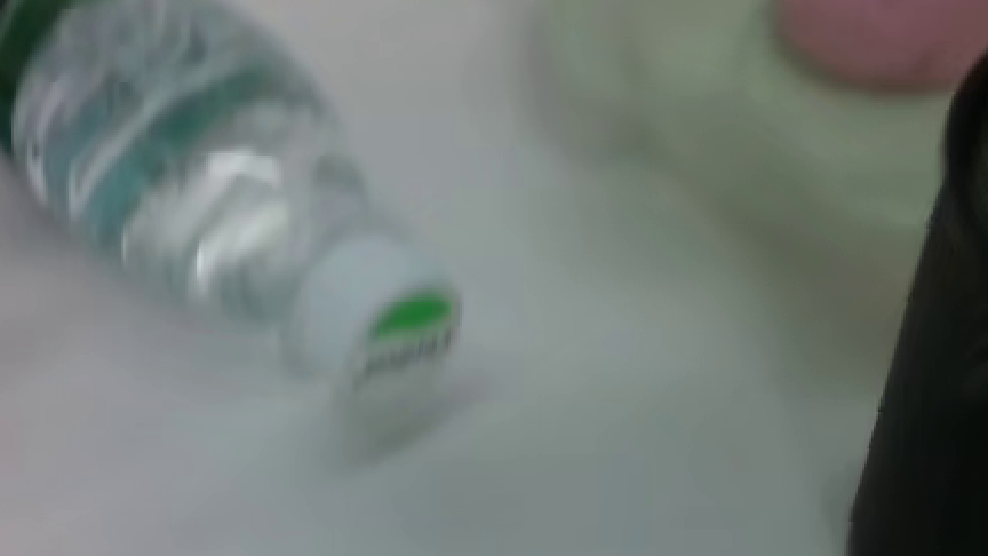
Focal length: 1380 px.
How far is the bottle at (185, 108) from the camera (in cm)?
29.7
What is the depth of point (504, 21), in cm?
39.1
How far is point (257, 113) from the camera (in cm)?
28.7
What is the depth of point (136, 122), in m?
0.286
